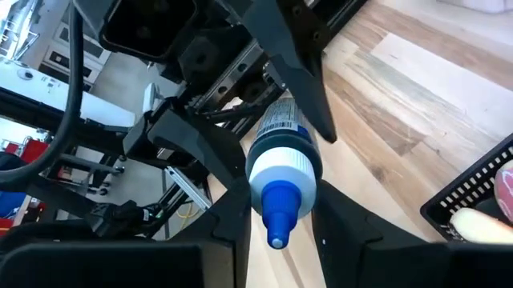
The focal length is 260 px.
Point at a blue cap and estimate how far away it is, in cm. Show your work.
Pixel: (280, 192)
Edge pixels: (281, 181), (281, 248)
Span in the image = 248 − 181 = 67 px
Actual span ≈ 2.3 cm
Depth = focal length × actual span / span in the image = 260 × 2.3 / 67 = 8.9 cm
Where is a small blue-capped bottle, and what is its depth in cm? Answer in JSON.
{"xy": [284, 164], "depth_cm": 9.4}
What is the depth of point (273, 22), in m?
0.129
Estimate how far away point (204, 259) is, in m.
0.040
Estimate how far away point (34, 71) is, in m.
3.702
